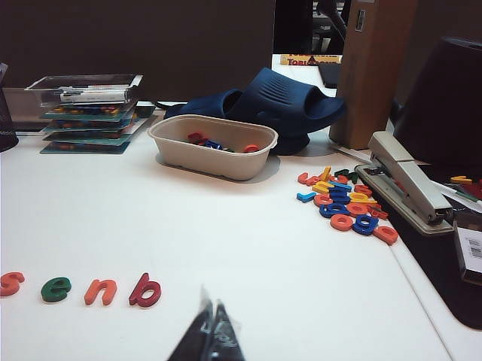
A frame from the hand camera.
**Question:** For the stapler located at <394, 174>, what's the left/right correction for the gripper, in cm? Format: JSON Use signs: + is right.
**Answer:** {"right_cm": 18.6}

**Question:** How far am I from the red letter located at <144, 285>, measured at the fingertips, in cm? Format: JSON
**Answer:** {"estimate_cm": 22.5}

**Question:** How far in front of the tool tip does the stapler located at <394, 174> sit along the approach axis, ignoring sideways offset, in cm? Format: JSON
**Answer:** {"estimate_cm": 30.5}

